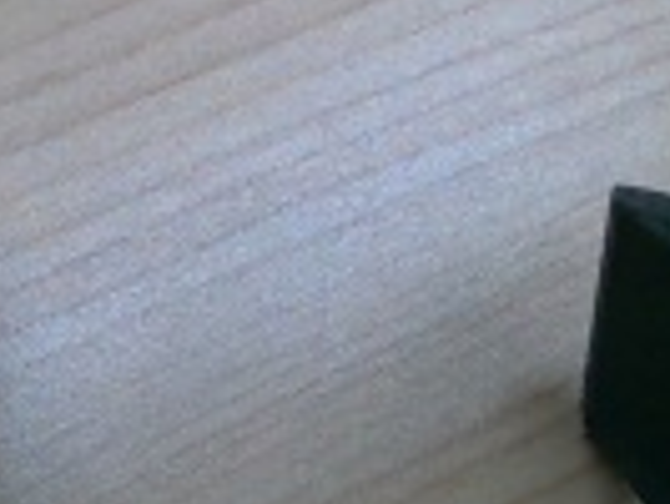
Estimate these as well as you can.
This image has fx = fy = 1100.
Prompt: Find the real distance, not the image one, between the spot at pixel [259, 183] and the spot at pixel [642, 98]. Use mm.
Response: roughly 46 millimetres

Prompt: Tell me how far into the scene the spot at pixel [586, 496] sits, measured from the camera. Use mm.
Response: roughly 108 millimetres

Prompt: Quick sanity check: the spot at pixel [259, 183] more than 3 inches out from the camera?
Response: yes

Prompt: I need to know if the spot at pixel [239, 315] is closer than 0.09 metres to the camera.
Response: no

